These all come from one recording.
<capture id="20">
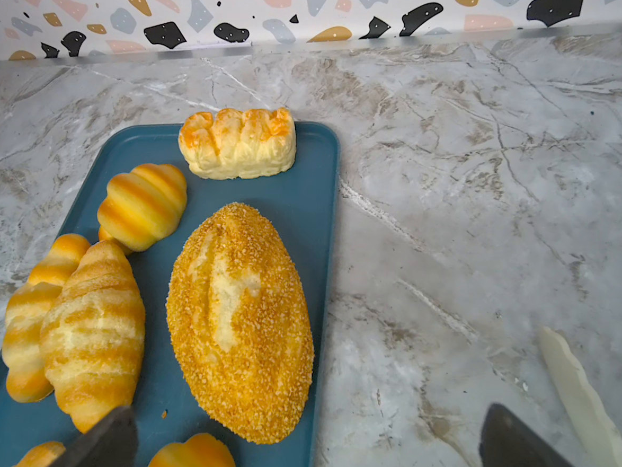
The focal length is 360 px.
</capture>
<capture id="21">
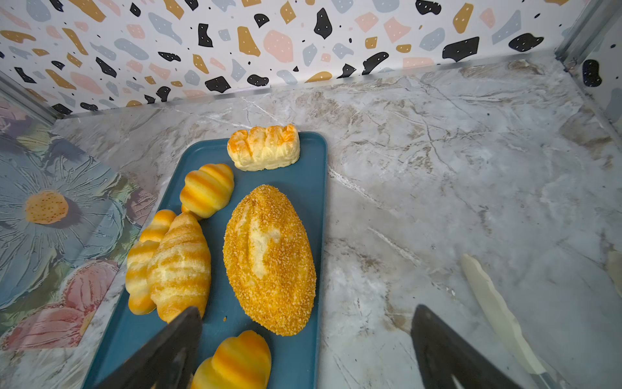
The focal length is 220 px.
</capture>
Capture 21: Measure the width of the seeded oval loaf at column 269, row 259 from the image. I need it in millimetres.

94mm

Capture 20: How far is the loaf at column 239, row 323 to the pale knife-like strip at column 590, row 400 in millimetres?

209mm

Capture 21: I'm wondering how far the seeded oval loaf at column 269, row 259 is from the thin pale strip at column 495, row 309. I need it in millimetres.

212mm

